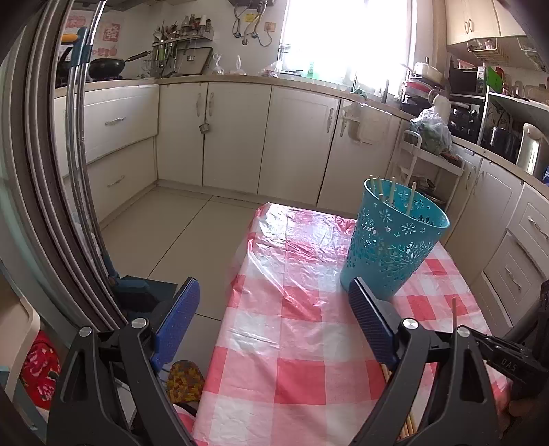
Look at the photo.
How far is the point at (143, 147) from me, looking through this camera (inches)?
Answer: Close to 42.0 in.
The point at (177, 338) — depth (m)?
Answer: 0.078 m from the camera.
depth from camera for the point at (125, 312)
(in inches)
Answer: About 19.2 in.
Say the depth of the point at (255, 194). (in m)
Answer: 1.319 m from the camera.
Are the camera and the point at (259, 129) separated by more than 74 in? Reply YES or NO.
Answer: NO.
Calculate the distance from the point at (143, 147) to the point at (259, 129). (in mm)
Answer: 728 mm
